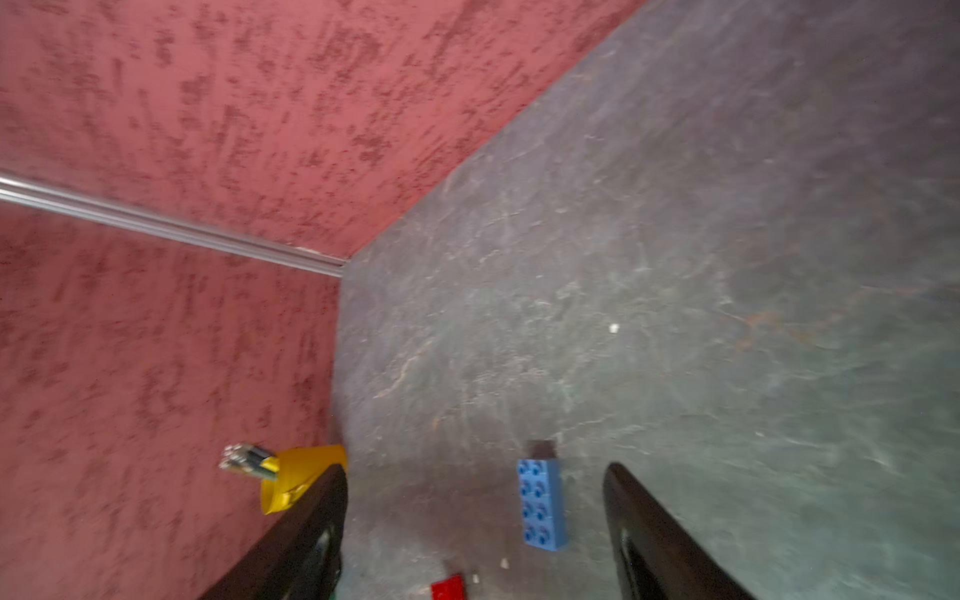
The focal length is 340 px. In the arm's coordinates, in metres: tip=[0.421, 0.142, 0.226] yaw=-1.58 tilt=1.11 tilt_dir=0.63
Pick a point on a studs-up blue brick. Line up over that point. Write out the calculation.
Studs-up blue brick: pixel (541, 503)
Spot straight below the gripper: (719, 451)
Offset right in the picture ≈ -0.134 m
Offset up in the picture ≈ -0.046 m
Picture right, in the arm's axes = (cos(yaw), sin(yaw)) = (cos(-1.58), sin(-1.58)) = (-0.009, -1.000)
Picture up, in the arm's axes = (-sin(yaw), cos(yaw)) = (1.000, -0.009)
Move = offset right × picture right + offset up × picture up = -0.134 × (-0.009, -1.000) + (-0.046) × (1.000, -0.009) = (-0.045, 0.134) m
Goal = tip + move = (0.421, 0.142) + (-0.045, 0.134) = (0.376, 0.276) m
Distance to move = √((-0.045)² + 0.134²) = 0.141 m
Already lined up (within 0.02 m)? 0.141 ≥ 0.02, so no
